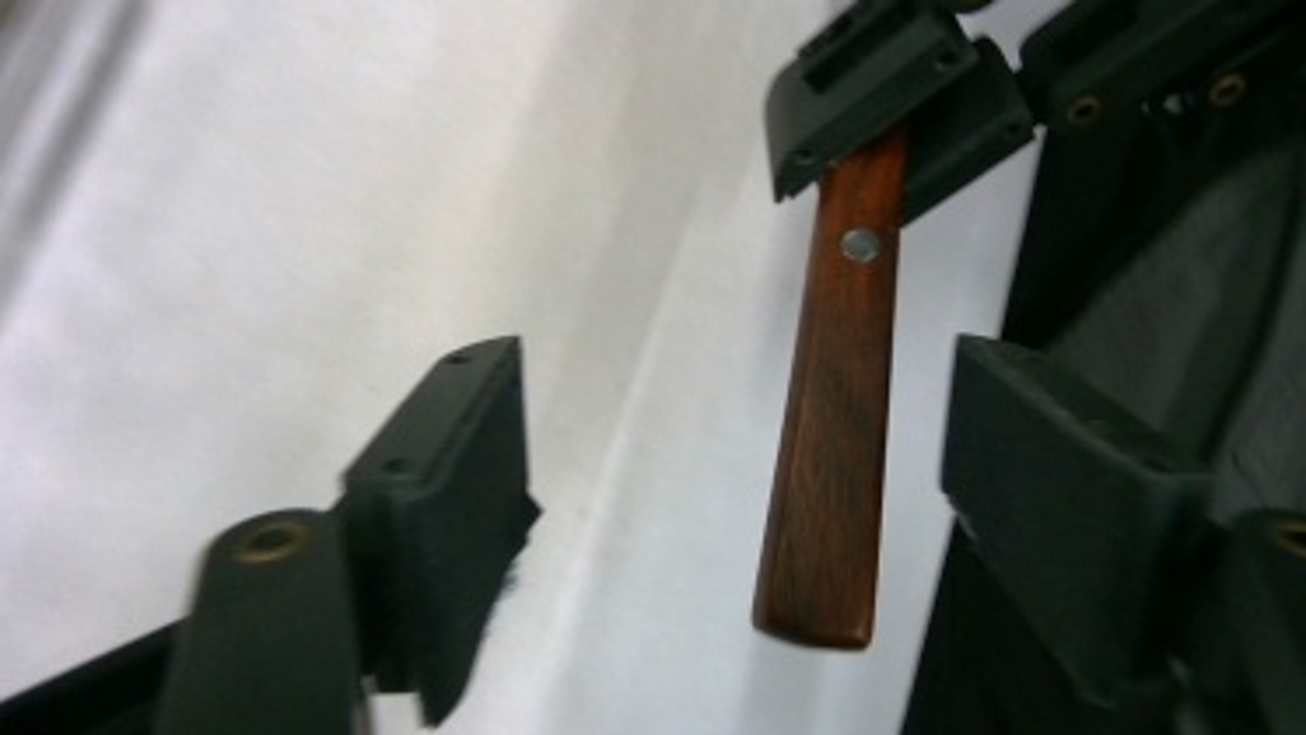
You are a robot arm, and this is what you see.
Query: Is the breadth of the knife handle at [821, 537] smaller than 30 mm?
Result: Yes.
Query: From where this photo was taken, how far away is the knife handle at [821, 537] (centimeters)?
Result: 10.3 cm.
